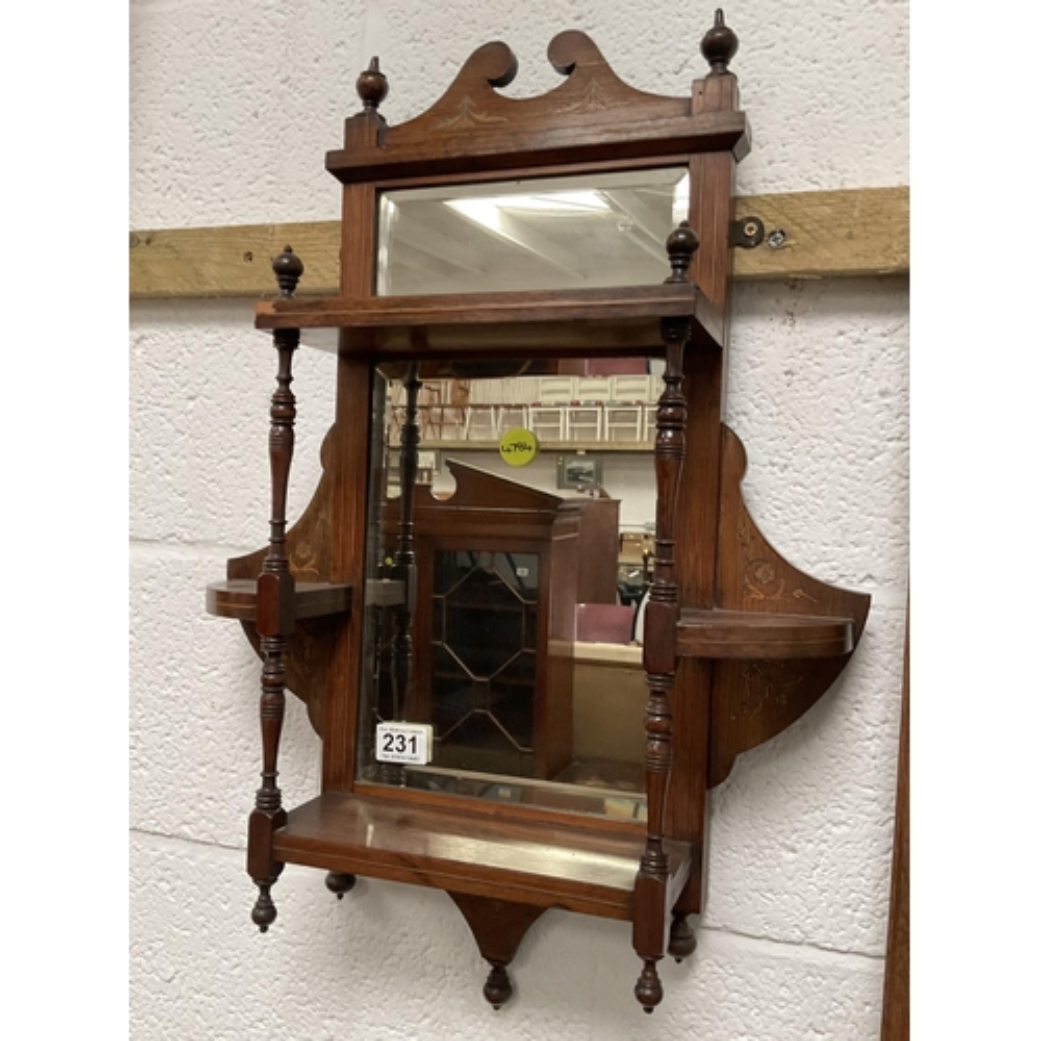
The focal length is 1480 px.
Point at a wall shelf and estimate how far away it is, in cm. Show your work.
Location: (523, 538)
Edge pixels: (498, 1004), (556, 38)
Span in the image = sqrt((556 - 498)**2 + (1004 - 38)**2) = 968 px
Actual span ~ 74.7 cm
Depth = focal length * actual span / span in the image = 1480 * 74.7 / 968 = 114.2 cm
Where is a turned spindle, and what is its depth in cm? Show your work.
Location: (665, 633)
Edge pixels: (646, 1008), (683, 221)
Span in the image = sqrt((683 - 646)**2 + (1008 - 221)**2) = 788 px
Actual span ~ 54.5 cm
Depth = focal length * actual span / span in the image = 1480 * 54.5 / 788 = 102.4 cm
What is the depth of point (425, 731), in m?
1.193
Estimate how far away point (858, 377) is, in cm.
113.4
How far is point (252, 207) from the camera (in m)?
1.308
